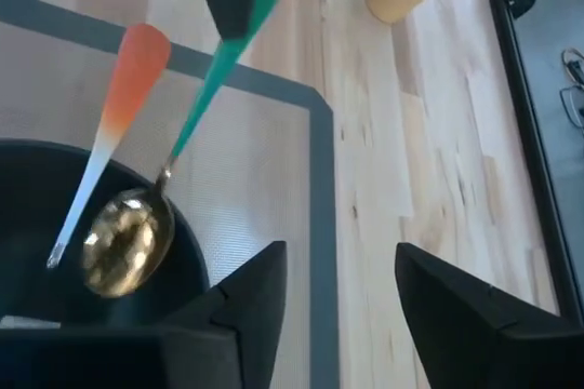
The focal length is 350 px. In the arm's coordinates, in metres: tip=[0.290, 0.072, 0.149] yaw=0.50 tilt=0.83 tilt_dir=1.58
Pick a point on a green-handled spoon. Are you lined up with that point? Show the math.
Green-handled spoon: pixel (129, 239)
Spot straight below the gripper: (217, 292)
Offset right in the image: about -0.061 m
Offset up in the image: about 0.016 m
Image right, in the arm's axes = (cos(yaw), sin(yaw)) = (cos(0.50), sin(0.50)) = (0.878, 0.479)
Image up, in the arm's axes = (-sin(yaw), cos(yaw)) = (-0.479, 0.878)
Move = offset right * image right + offset up * image up = -0.061 * (0.878, 0.479) + 0.016 * (-0.479, 0.878) = (-0.061, -0.015) m
Goal = tip + move = (0.290, 0.072) + (-0.061, -0.015) = (0.229, 0.057) m
Length of the move = sqrt((-0.061)^2 + (-0.015)^2) = 0.063 m
Lined up (within 0.02 m)? 0.063 >= 0.02, so no
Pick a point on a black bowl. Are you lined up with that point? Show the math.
Black bowl: pixel (21, 173)
Spot straight below the gripper: (217, 292)
Offset right in the image: about -0.111 m
Offset up in the image: about 0.045 m
Image right, in the arm's axes = (cos(yaw), sin(yaw)) = (cos(0.50), sin(0.50)) = (0.878, 0.479)
Image up, in the arm's axes = (-sin(yaw), cos(yaw)) = (-0.479, 0.878)
Move = offset right * image right + offset up * image up = -0.111 * (0.878, 0.479) + 0.045 * (-0.479, 0.878) = (-0.119, -0.014) m
Goal = tip + move = (0.290, 0.072) + (-0.119, -0.014) = (0.171, 0.058) m
Length of the move = sqrt((-0.119)^2 + (-0.014)^2) = 0.120 m
Lined up (within 0.02 m)? 0.120 >= 0.02, so no
